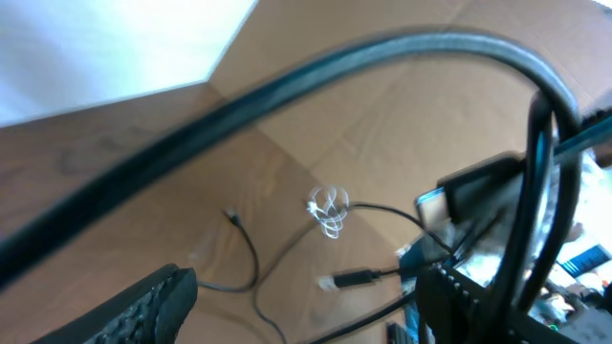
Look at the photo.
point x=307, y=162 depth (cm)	96.9
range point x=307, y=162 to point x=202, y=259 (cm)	53.6
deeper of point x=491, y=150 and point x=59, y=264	point x=491, y=150
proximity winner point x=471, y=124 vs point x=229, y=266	point x=229, y=266
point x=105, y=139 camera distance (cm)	52.0
